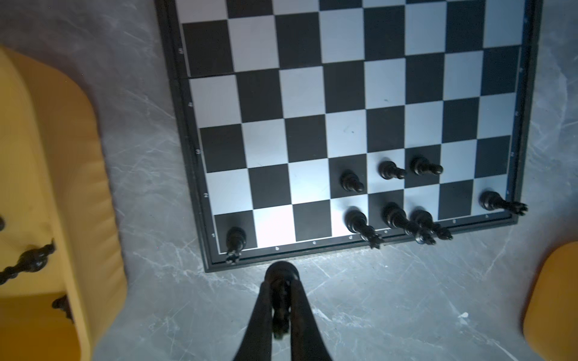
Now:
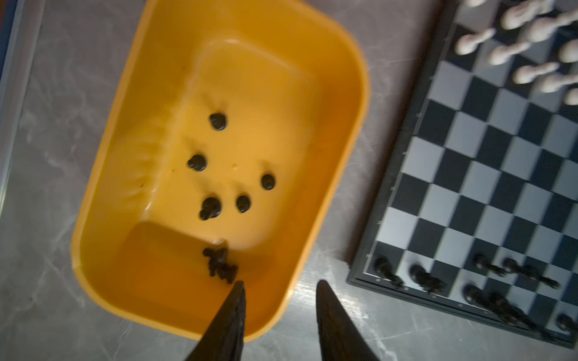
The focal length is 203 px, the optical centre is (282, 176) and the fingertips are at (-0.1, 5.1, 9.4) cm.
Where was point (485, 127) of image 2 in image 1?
[274, 20]
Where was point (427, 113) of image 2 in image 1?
[188, 43]
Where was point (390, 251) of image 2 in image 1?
[236, 219]
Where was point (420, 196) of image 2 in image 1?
[238, 144]
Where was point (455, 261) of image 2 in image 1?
[319, 194]
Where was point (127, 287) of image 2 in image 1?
out of view
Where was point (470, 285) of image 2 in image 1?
[351, 211]
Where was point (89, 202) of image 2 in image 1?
out of view
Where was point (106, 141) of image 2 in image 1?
out of view
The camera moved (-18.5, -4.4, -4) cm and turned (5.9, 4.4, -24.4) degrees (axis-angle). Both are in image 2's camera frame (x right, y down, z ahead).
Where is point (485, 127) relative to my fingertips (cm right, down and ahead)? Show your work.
Match in image 1: (274, 20)
Lens distortion: small
With the camera's turn undone = (274, 20) rotated by (-5.9, -4.4, 24.4) degrees = (316, 58)
Parallax in x = 316 - 485 = -169 px
Pixels from centre = 316 - 282 = 34 px
Depth = (focal length * move right - pixels from centre * move ahead) / parallax = (203 * (-18.5) - 34 * (-4)) / (-169) = (-3755.5 - (-136)) / (-169) = -3619.5 / (-169) = 21.4 cm
Right of the camera ~ 21.6 cm
Down from the camera ~ -4.9 cm
Offset = (right, down, depth) - fingertips = (21.6, -4.9, 21.4) - (-0.1, 5.1, 9.4) = (21.7, -10.0, 12.0) cm
Between the fingers? no
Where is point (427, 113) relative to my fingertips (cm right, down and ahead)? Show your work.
Match in image 1: (188, 43)
Lens distortion: small
With the camera's turn undone = (188, 43) rotated by (-5.9, -4.4, 24.4) degrees = (234, 39)
Parallax in x = 234 - 427 = -193 px
Pixels from centre = 234 - 282 = -48 px
Depth = (focal length * move right - pixels from centre * move ahead) / parallax = (203 * (-18.5) - (-48) * (-4)) / (-193) = (-3755.5 - 192) / (-193) = -3947.5 / (-193) = 20.5 cm
Right of the camera ~ 14.8 cm
Down from the camera ~ -6.0 cm
Offset = (right, down, depth) - fingertips = (14.8, -6.0, 20.5) - (-0.1, 5.1, 9.4) = (14.9, -11.1, 11.1) cm
Between the fingers? no
